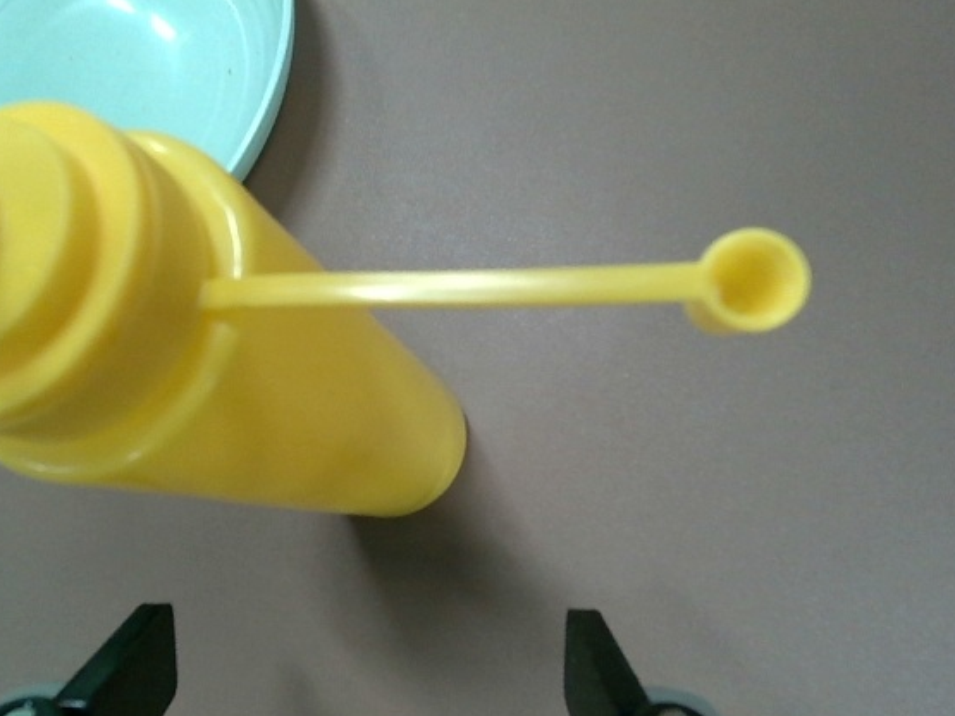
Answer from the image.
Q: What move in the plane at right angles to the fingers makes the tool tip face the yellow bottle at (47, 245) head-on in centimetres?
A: 2.7 centimetres to the left and 8.4 centimetres up should do it.
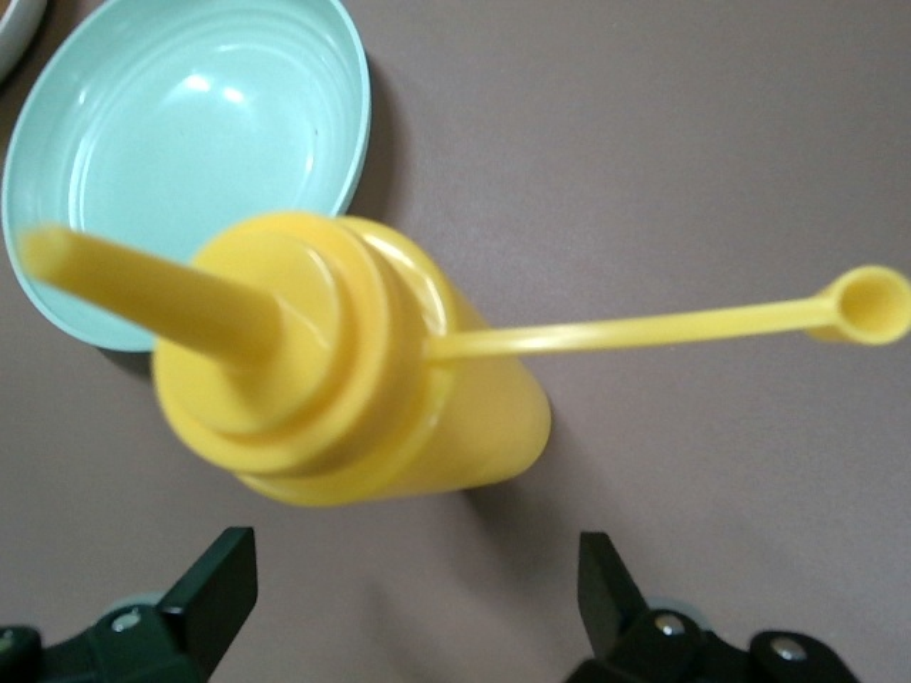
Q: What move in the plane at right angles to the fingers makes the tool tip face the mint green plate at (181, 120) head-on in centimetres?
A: 13.2 centimetres to the left and 16.1 centimetres up should do it.
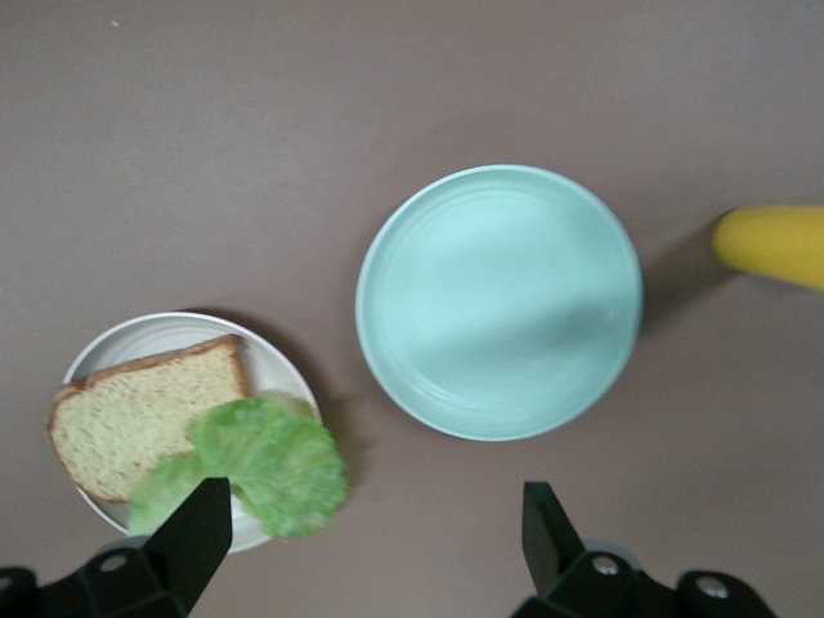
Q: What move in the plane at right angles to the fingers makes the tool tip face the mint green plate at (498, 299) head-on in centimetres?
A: 7.5 centimetres to the right and 4.4 centimetres up should do it.
